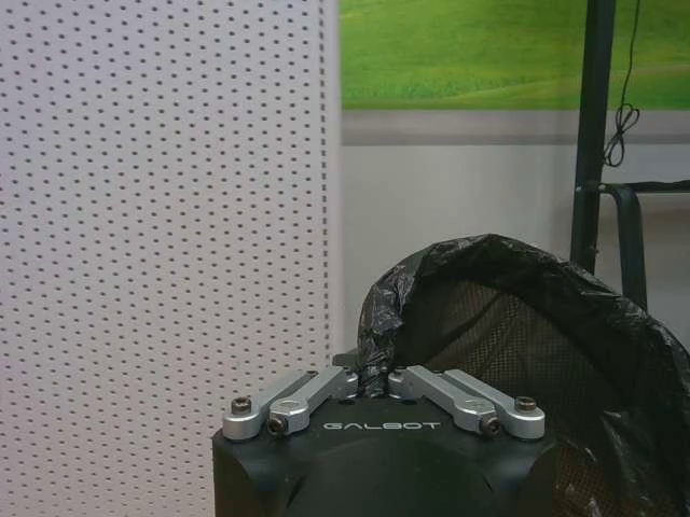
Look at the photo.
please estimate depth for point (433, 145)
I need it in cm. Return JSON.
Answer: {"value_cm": 106.3}
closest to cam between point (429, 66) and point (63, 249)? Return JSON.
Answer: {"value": "point (63, 249)"}
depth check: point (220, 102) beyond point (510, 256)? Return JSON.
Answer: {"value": true}
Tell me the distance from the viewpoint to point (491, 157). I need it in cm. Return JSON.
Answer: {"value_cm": 108.1}
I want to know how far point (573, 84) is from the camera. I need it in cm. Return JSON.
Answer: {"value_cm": 107.2}
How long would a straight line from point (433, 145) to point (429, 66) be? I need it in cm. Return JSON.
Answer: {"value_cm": 19.1}
